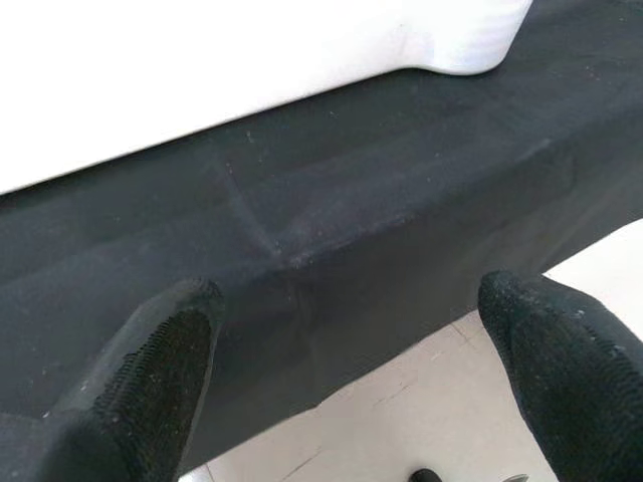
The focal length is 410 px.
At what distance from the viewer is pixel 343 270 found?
0.140m

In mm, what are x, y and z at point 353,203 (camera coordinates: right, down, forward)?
(10, -14, 146)

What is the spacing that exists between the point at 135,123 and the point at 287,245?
6.5 cm

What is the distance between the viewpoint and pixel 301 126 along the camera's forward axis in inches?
6.55

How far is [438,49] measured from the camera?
16.9 cm

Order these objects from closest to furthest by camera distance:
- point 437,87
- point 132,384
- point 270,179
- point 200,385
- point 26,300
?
point 132,384 → point 200,385 → point 26,300 → point 270,179 → point 437,87

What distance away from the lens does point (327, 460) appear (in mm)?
698

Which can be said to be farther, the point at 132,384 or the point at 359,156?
the point at 359,156

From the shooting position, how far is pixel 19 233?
0.131m

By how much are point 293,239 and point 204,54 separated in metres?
0.065

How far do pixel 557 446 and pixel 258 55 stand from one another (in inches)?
5.32

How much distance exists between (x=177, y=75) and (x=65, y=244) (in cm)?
6.5

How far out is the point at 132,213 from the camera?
13.8cm

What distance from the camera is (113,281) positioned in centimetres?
12.4

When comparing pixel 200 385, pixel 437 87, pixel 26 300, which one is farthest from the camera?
pixel 437 87

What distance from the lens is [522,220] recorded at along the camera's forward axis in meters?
0.179

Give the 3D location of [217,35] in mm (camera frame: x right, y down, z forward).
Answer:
(-33, -64, 125)

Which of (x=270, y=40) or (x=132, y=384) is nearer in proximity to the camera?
(x=132, y=384)

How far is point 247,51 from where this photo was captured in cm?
13.5

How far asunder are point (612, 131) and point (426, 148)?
0.092m

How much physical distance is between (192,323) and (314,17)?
11.0cm

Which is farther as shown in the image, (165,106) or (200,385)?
(165,106)

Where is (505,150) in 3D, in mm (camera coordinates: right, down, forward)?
(74, -38, 165)
